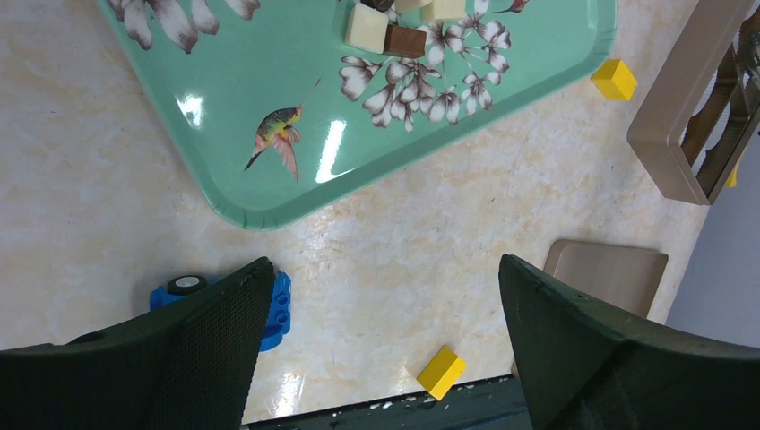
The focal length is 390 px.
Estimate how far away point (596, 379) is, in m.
0.080
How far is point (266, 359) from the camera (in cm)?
32.9
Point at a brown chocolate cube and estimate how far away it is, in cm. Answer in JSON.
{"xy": [404, 39], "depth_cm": 29.1}
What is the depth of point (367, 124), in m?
0.312
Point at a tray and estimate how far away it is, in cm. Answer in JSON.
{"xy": [230, 60], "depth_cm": 24.9}
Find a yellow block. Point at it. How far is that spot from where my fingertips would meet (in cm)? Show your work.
Where the fingertips would meet: pixel (386, 265), depth ≈ 14.9 cm
Yellow block: pixel (447, 366), depth ≈ 42.2 cm
Ahead = object depth - fingertip depth = 42.2 - 14.9 = 27.3 cm
Right of the fingertips ≈ 6.7 cm
Down from the fingertips ≈ 14.6 cm
Straight-line distance = sqrt(ahead^2 + right^2 + down^2) = sqrt(27.3^2 + 6.7^2 + 14.6^2) = 31.7 cm
